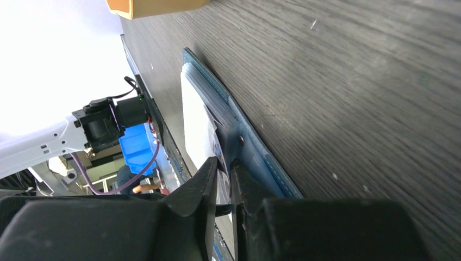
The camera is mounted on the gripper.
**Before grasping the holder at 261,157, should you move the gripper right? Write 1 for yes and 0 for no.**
1

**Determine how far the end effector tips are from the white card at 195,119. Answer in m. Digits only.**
0.034

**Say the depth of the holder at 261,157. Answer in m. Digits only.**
0.120

